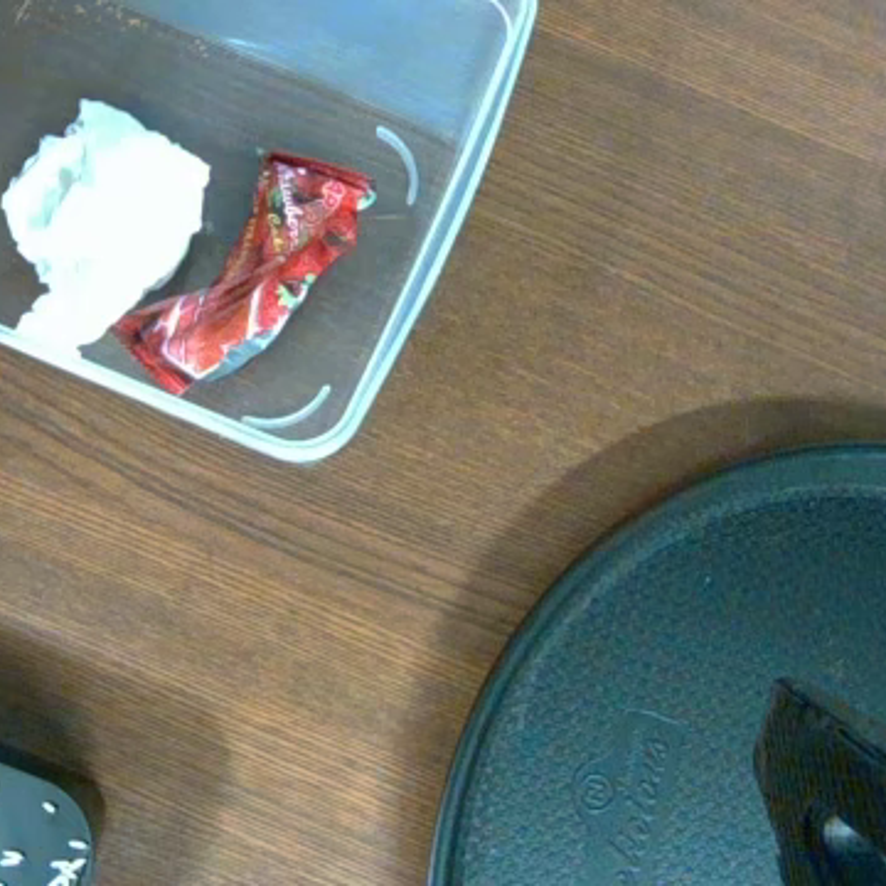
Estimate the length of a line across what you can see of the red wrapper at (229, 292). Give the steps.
Physical span: about 11.1 cm
Edge pixels: (152, 378), (341, 170)
Span in pixels = sqrt((341 - 152)^2 + (378 - 170)^2) = 281 px
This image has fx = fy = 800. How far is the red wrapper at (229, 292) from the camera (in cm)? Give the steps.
Depth = focal length * physical span / span in pixels = 800 * 11.1 / 281 = 31.6 cm
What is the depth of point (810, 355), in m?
0.348
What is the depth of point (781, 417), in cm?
34.2
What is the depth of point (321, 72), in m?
0.356
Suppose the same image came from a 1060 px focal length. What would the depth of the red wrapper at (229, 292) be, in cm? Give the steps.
Depth = focal length * physical span / span in pixels = 1060 * 11.1 / 281 = 41.9 cm
